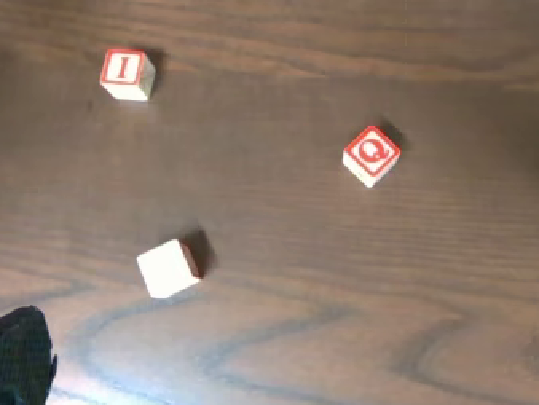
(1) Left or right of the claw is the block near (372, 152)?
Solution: right
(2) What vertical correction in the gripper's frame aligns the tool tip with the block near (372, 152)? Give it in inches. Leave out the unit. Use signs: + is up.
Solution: -3.2
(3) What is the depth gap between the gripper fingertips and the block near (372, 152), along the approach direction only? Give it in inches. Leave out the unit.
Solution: 10.6
